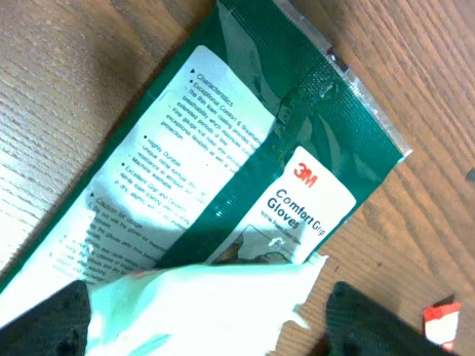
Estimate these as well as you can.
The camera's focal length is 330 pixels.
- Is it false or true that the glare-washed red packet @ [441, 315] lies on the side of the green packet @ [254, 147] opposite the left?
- True
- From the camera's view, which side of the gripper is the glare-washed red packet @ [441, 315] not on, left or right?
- Left
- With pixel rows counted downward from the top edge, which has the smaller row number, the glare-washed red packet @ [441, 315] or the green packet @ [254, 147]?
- The green packet
